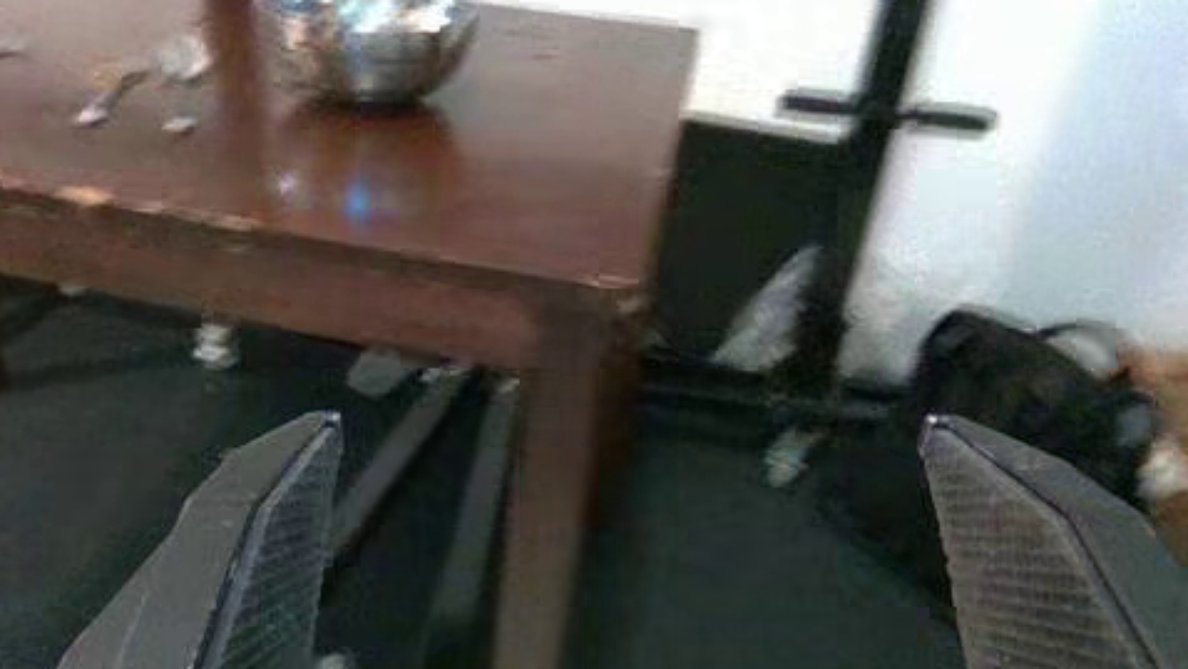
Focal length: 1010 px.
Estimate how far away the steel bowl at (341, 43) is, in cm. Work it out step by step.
Physical size ≈ 13.6 cm
Endpoints: (271, 42), (464, 47)
Size in the image = √((464 - 271)² + (47 - 42)²) = 193 px
Depth = focal length × physical size / size in the image = 1010 × 13.6 / 193 = 71.2 cm
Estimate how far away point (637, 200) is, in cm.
60.6
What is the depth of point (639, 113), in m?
0.757
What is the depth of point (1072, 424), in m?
1.107
